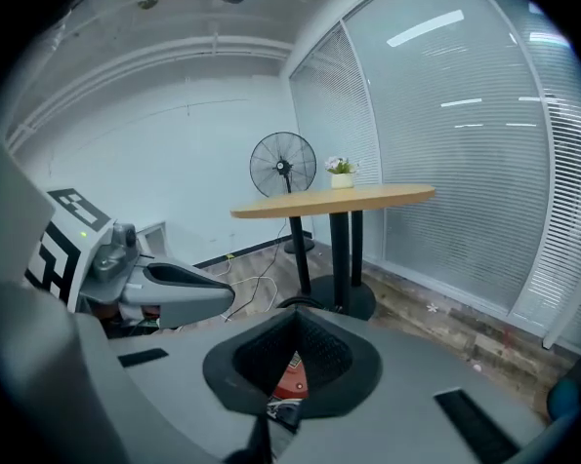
Quick one: depth of the spot at (391, 276), in centimeters? Answer in a sentence.
The spot at (391, 276) appears at a camera distance of 105.2 cm.
What is the distance between the camera and the spot at (246, 145), in centimeters? Answer in a sentence.
From the lens, the spot at (246, 145) is about 169.6 cm away.
I want to know how far the spot at (354, 172) is from the camera. Report lengths in centimeters. Answer in a sentence.
The distance from the camera to the spot at (354, 172) is 70.7 cm.
The spot at (273, 254) farther than the spot at (186, 303) by, in centimeters? Answer in a sentence.
The depth of the spot at (273, 254) exceeds that of the spot at (186, 303) by 175.1 cm.
How far away does the spot at (395, 192) sit from the point where this was shot, in centimeters? Answer in a sentence.
In this image, the depth of the spot at (395, 192) is roughly 33.3 cm.
What is the depth value of the spot at (323, 186), in centimeters? Answer in a sentence.
From where the picture was taken, the spot at (323, 186) is about 164.8 cm away.
In the actual world, the spot at (395, 192) is how far from the spot at (323, 186), in centimeters? Answer in a sentence.
The vector from the spot at (395, 192) to the spot at (323, 186) has a length of 138.6 cm.
How far apart, point to point, are the spot at (186, 303) and the spot at (391, 276), in centimeters? Answer in a sentence.
The direct distance between the spot at (186, 303) and the spot at (391, 276) works out to 136.7 cm.
